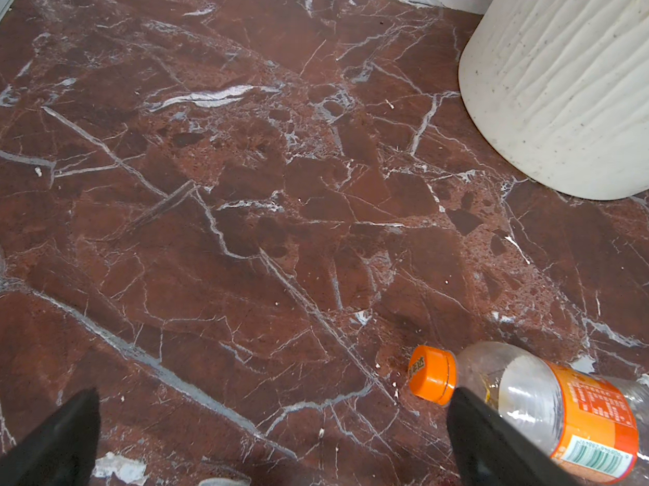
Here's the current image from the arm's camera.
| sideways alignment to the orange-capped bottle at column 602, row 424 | 7.3 inches right. |
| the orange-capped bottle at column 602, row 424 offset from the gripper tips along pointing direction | 2.4 inches. |
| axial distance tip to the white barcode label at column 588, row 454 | 2.1 inches. |
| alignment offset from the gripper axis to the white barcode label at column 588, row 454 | 7.0 inches right, then 4.4 inches down. |
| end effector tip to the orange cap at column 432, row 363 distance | 6.3 inches. |
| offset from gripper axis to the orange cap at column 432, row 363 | 3.9 inches right, then 3.4 inches down. |
